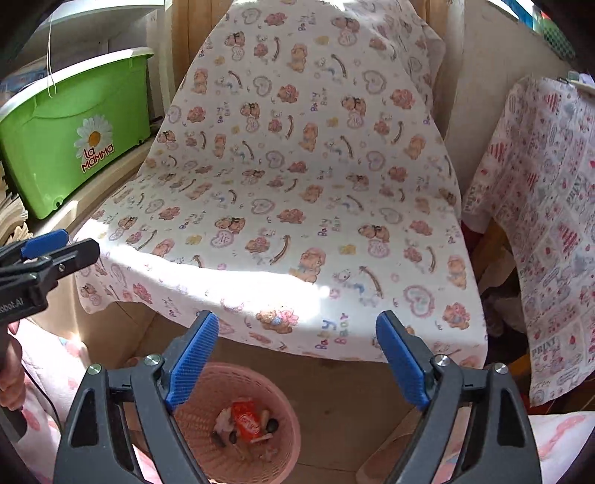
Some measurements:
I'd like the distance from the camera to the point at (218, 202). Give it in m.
Roughly 0.290 metres
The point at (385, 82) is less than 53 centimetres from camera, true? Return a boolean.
True
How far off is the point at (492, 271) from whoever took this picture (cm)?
Roughly 42.9 centimetres
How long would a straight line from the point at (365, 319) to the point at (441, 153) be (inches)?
Roughly 10.7 inches
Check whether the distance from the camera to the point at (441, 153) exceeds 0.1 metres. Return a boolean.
True
